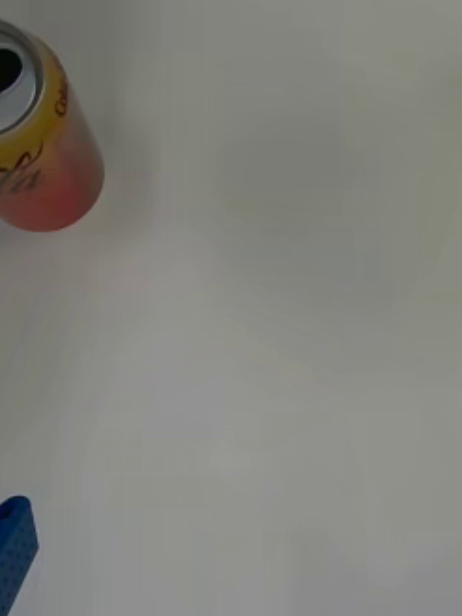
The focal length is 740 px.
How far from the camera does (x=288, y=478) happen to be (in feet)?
1.292

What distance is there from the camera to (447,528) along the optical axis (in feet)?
1.280

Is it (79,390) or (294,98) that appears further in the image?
(294,98)

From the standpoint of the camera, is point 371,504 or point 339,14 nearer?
point 371,504

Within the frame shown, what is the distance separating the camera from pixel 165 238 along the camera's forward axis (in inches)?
16.24

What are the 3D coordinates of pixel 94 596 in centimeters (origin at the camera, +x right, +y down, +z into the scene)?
(-6.8, 14.5, 38.0)

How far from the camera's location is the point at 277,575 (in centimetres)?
38.5

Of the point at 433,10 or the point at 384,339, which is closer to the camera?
the point at 384,339

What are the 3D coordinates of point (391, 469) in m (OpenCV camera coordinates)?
(0.088, 0.088, 0.395)

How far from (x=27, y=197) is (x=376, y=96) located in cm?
21.3

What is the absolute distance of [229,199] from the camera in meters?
0.418

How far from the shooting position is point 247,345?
405 millimetres

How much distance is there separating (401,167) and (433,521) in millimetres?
201

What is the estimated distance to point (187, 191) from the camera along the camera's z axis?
41.8cm

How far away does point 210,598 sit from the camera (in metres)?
0.382

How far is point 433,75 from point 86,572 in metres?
0.340

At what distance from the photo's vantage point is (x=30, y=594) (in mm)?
379

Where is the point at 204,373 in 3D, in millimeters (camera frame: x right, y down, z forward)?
(-13, 35, 401)

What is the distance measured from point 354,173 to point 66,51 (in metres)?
0.178

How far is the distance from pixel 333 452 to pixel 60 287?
0.171 m

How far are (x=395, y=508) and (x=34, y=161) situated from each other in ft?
0.826
